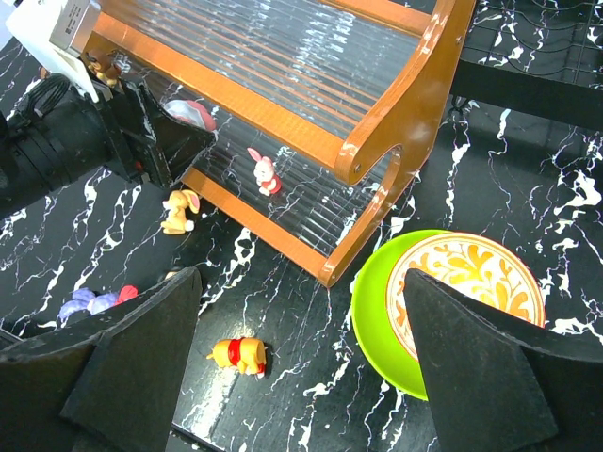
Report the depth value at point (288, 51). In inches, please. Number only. 15
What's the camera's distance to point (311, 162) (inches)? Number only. 16
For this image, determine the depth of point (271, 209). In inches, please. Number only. 16
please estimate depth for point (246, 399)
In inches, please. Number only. 13
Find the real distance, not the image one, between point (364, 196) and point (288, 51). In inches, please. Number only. 7
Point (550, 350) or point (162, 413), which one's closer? point (550, 350)
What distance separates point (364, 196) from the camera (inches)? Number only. 15
